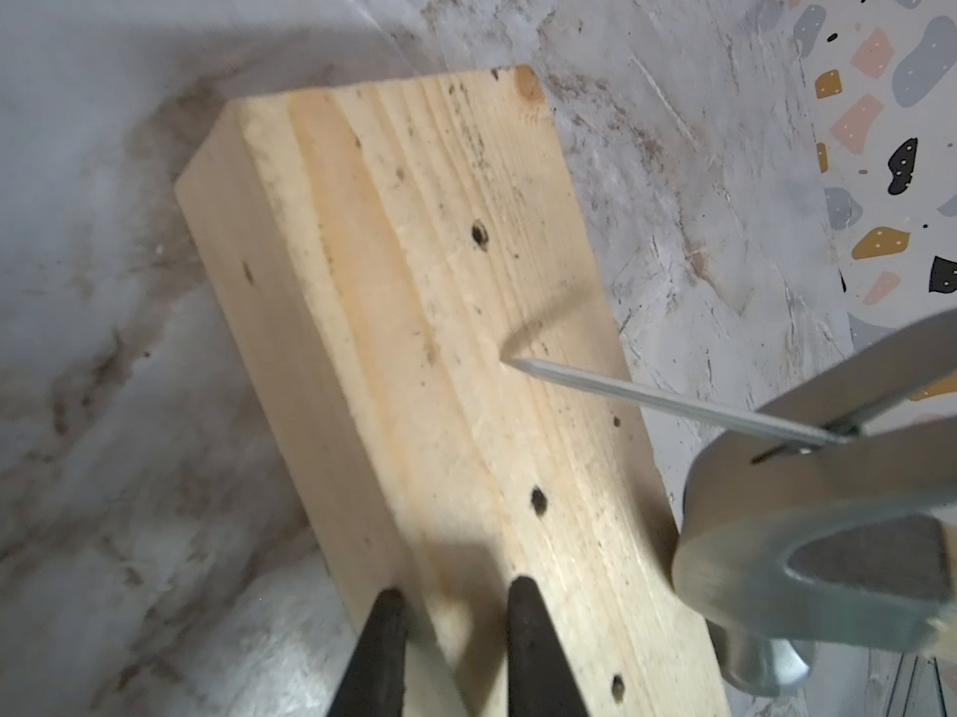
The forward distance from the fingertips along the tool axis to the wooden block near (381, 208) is 2.4 centimetres.
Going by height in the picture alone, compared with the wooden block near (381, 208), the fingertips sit lower.
